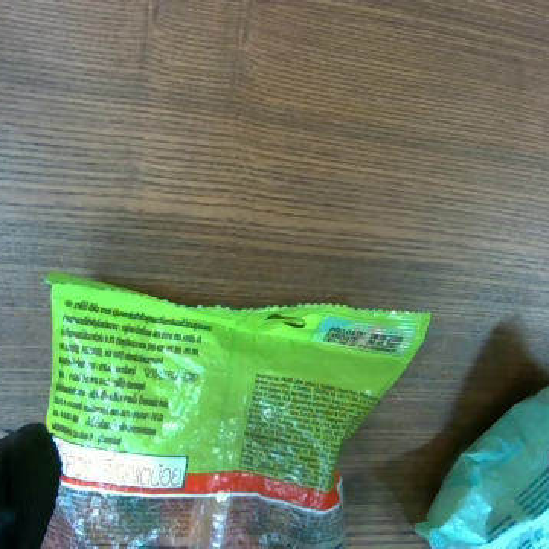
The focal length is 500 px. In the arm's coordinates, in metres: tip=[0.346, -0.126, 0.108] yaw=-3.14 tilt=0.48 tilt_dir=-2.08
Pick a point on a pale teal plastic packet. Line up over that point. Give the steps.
Pale teal plastic packet: pixel (494, 510)
Going straight down, the gripper lands at: (244, 357)
Gap right in the picture ≈ 0.109 m
Gap up in the picture ≈ -0.071 m
Picture right, in the arm's axes = (cos(yaw), sin(yaw)) = (cos(-3.14), sin(-3.14)) = (-1.000, -0.002)
Picture up, in the arm's axes = (-sin(yaw), cos(yaw)) = (0.002, -1.000)
Move = gap right × picture right + gap up × picture up = 0.109 × (-1.000, -0.002) + (-0.071) × (0.002, -1.000) = (-0.109, 0.071) m
New position = tip + move = (0.346, -0.126) + (-0.109, 0.071) = (0.237, -0.055) m
Distance to move = √((-0.109)² + 0.071²) = 0.130 m
Lined up before the move (within 0.02 m)? 0.130 ≥ 0.02, so no
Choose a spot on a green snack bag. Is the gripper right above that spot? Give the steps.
Green snack bag: pixel (212, 398)
Going straight down, the gripper lands at: (244, 357)
Gap right in the picture ≈ -0.011 m
Gap up in the picture ≈ -0.015 m
Picture right, in the arm's axes = (cos(yaw), sin(yaw)) = (cos(-3.14), sin(-3.14)) = (-1.000, -0.002)
Picture up, in the arm's axes = (-sin(yaw), cos(yaw)) = (0.002, -1.000)
Move = gap right × picture right + gap up × picture up = -0.011 × (-1.000, -0.002) + (-0.015) × (0.002, -1.000) = (0.011, 0.015) m
New position = tip + move = (0.346, -0.126) + (0.011, 0.015) = (0.357, -0.111) m
Distance to move = √(0.011² + 0.015²) = 0.019 m
Lined up (within 0.02 m)? 0.019 < 0.02, so yes
